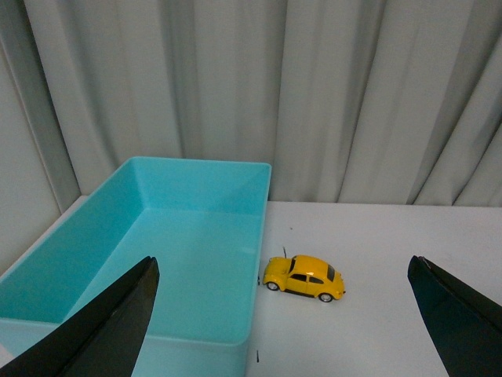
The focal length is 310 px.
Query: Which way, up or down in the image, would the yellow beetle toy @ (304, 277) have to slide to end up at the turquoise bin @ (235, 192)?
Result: up
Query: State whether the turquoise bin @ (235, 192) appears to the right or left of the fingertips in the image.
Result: left
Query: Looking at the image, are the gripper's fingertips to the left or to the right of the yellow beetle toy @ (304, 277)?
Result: left
